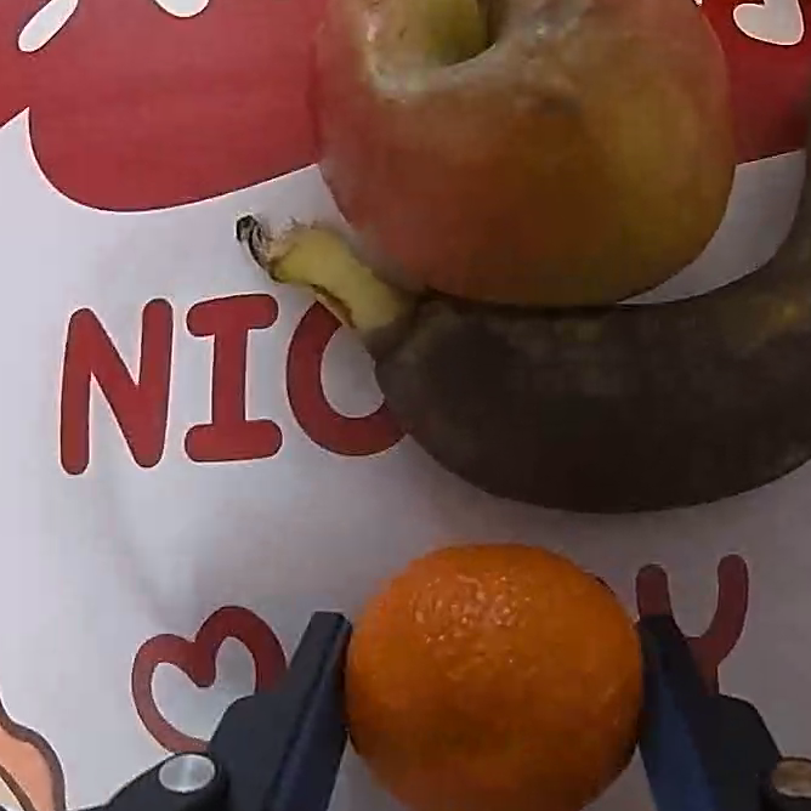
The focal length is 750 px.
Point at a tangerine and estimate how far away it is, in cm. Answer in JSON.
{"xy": [495, 662], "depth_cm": 9.5}
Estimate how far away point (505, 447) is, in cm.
11.6
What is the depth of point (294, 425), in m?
0.133
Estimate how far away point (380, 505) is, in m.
0.133
